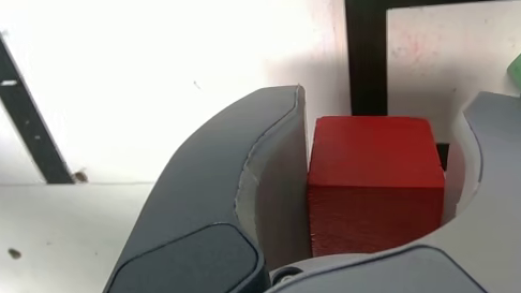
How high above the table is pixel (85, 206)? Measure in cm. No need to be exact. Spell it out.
zero centimetres
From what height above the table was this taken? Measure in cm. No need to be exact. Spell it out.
eighteen centimetres
